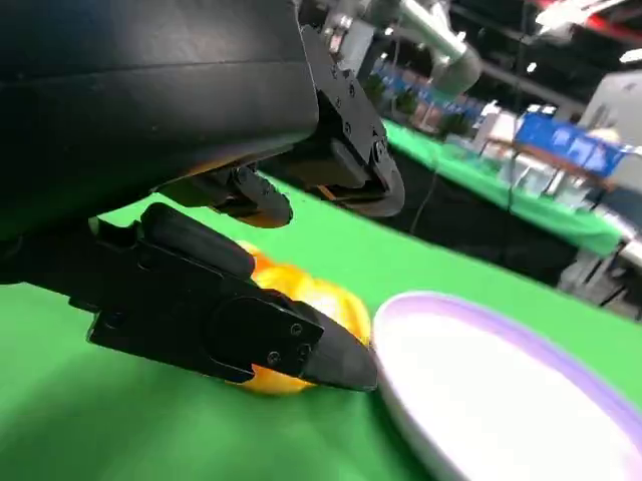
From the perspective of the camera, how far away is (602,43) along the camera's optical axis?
4819 mm

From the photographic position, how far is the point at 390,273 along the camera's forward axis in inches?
15.36

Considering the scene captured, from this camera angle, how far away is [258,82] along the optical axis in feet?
0.24

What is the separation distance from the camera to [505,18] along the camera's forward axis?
16.374 feet

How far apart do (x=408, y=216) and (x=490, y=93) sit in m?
5.17

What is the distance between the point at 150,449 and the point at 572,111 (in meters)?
6.22

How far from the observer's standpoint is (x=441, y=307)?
304 millimetres

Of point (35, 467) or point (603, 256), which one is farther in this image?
point (603, 256)

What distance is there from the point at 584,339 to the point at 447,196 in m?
0.50

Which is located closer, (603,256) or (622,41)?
(603,256)

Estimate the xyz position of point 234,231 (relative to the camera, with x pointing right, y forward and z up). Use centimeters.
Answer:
(-7.9, 33.9, 0.9)

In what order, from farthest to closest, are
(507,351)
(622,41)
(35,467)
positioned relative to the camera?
(622,41) → (507,351) → (35,467)

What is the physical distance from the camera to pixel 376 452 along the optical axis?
0.18 metres

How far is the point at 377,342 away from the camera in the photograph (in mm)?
212

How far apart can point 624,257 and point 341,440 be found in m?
1.04

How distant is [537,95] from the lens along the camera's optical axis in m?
5.17

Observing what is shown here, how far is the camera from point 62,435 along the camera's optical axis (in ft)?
0.44

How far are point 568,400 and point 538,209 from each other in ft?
2.26

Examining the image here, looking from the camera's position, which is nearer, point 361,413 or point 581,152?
point 361,413

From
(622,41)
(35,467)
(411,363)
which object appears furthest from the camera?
(622,41)

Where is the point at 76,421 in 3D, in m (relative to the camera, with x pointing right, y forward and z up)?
(-0.089, 0.140, -0.065)

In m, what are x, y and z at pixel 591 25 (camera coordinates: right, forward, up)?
(3.257, 4.803, 2.680)

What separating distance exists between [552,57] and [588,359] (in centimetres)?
590.0
